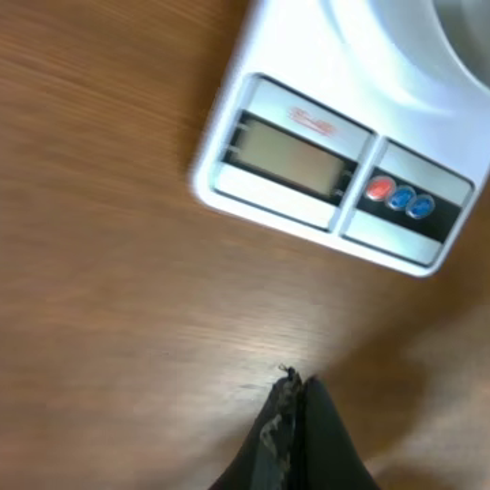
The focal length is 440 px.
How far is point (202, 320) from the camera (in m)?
0.228
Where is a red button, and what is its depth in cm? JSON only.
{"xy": [381, 185], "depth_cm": 23.1}
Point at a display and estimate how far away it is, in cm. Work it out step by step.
Pixel: (272, 151)
Endpoints: (239, 138), (338, 177)
Size in pixels = √((338 - 239)² + (177 - 138)²) = 106 px
True size ≈ 5.2 cm
Depth = focal length × true size / size in pixels = 440 × 5.2 / 106 = 21.6 cm
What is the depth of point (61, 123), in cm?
18.2
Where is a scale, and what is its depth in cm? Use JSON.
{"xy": [351, 143], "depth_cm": 21.6}
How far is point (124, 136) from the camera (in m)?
0.193
